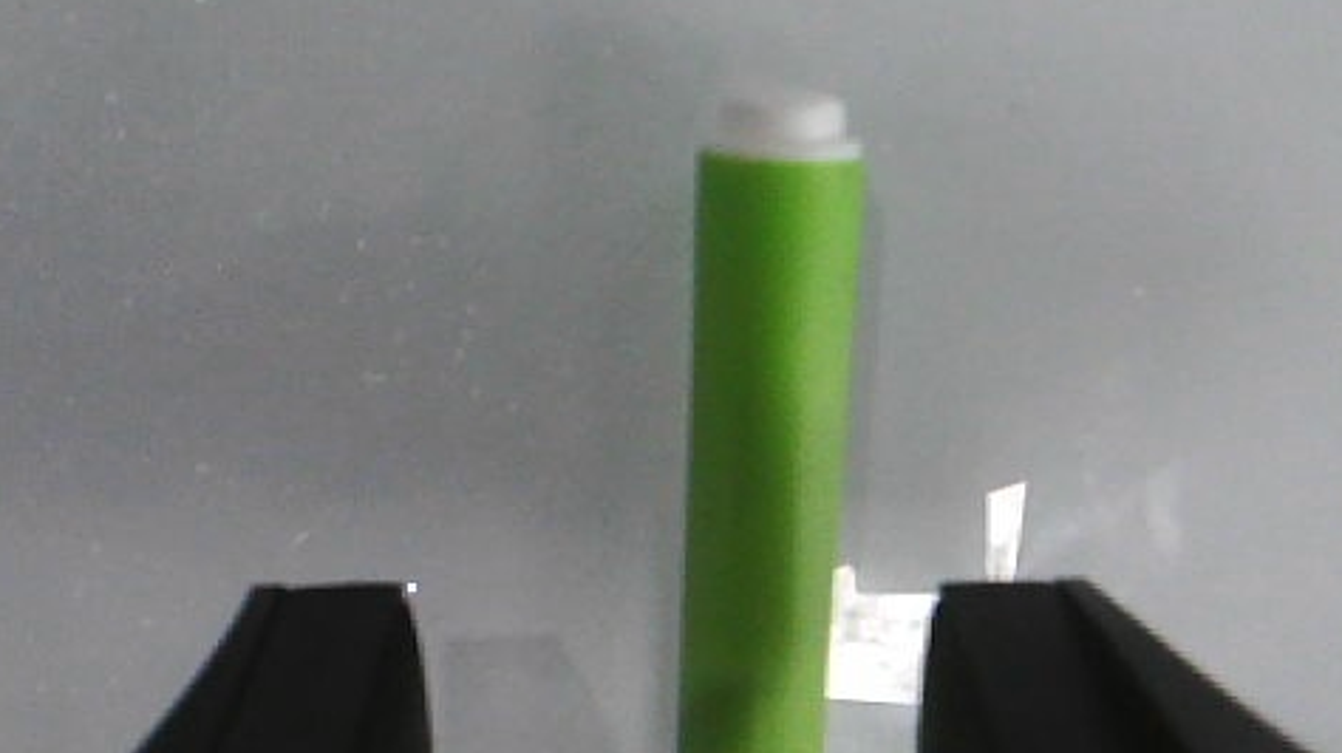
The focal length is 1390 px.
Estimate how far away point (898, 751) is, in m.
0.158
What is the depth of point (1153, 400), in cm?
15.1
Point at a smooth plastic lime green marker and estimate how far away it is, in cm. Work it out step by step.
Pixel: (782, 162)
Opposite edges: (687, 559), (834, 564)
Span in the image = √((834 - 687)² + (564 - 559)²) = 147 px
Real span ≈ 1.5 cm
Distance from the camera = focal length × real span / span in the image = 1390 × 1.5 / 147 = 14.2 cm
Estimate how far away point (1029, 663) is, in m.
0.101
